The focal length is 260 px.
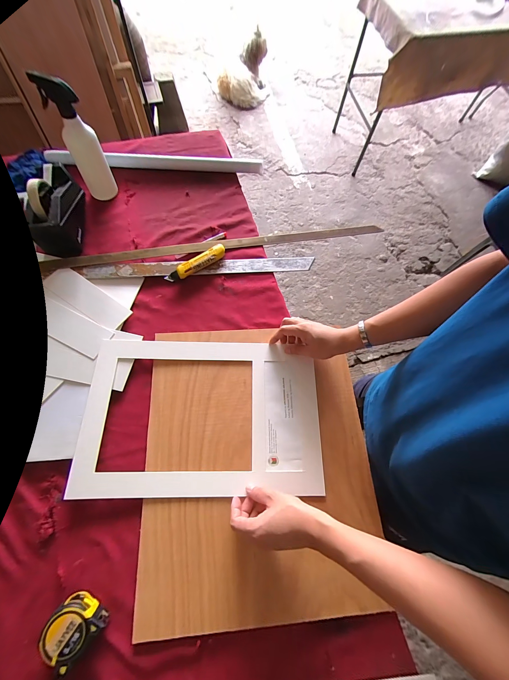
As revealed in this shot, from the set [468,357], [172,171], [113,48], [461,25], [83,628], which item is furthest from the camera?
[461,25]

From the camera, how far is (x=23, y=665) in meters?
0.375

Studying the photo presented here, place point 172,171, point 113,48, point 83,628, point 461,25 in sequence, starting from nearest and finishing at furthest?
1. point 83,628
2. point 172,171
3. point 113,48
4. point 461,25

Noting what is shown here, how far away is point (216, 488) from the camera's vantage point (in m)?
0.455

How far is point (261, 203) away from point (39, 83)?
140.0 cm

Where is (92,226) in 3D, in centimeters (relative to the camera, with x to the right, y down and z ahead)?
(-40.6, -28.6, 66.6)

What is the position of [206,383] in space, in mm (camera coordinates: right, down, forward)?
(-95, 86, 522)

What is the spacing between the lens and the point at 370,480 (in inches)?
18.80

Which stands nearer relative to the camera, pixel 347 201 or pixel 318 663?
pixel 318 663

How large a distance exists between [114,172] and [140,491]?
2.605 feet

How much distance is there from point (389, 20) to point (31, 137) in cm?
185.9

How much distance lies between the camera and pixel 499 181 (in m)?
1.902

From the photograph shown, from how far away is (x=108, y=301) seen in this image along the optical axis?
1.879ft

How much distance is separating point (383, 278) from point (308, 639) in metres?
1.622

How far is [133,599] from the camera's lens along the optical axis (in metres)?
0.400

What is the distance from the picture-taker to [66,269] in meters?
0.592

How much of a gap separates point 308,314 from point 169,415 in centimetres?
112.8

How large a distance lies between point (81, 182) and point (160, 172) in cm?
21.2

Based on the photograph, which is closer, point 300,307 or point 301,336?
point 301,336

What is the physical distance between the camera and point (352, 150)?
2.083 m

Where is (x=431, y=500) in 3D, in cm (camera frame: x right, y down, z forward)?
(24.0, 21.7, 35.9)

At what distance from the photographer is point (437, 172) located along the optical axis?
1.989 m
